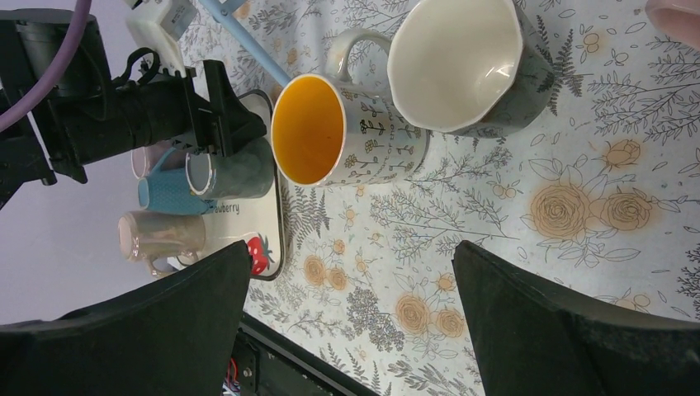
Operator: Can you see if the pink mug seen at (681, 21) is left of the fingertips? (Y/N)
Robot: N
